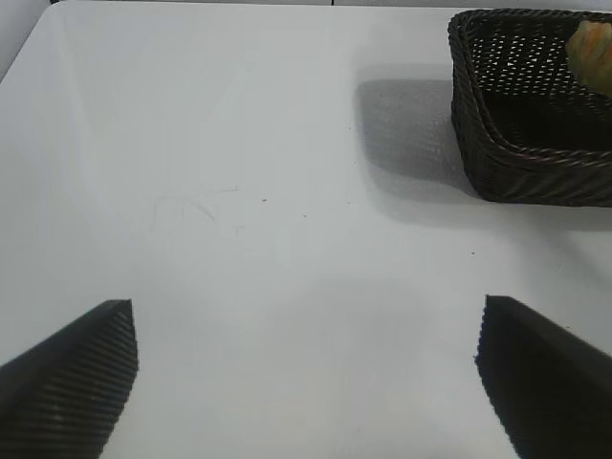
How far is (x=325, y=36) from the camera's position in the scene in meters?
0.618

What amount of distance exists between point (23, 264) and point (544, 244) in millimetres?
438

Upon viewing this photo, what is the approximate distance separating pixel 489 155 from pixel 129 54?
421 millimetres

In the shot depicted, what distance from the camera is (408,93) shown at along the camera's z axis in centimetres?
55.9

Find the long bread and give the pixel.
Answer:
(595,47)

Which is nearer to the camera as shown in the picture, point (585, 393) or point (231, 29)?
point (585, 393)

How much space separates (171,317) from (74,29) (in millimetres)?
423

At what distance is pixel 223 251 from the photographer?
0.419 metres

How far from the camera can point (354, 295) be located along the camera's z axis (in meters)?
0.398

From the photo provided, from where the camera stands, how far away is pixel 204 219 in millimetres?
438

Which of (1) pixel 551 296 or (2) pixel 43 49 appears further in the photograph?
(2) pixel 43 49

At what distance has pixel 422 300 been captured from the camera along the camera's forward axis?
0.397m

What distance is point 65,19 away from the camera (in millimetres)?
618

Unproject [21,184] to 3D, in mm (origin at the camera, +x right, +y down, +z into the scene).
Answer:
(-264, -30, 453)

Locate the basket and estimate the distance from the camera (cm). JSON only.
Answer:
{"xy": [508, 152], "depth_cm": 38.9}

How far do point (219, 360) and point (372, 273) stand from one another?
0.141m

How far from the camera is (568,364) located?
0.314 feet

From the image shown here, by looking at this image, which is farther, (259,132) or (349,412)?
(259,132)

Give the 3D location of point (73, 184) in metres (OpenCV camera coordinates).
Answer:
(-0.219, -0.030, 0.457)
